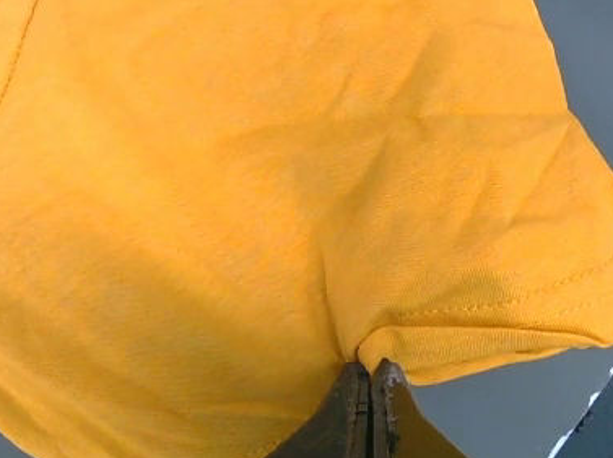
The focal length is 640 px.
Q: Does the direction the gripper faces take it within 0.03 m of the cloth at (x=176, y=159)?
A: No.
Q: How far in front of the tool tip does the cloth sit along the gripper's axis, ignoring sideways offset?
A: 0.035 m.
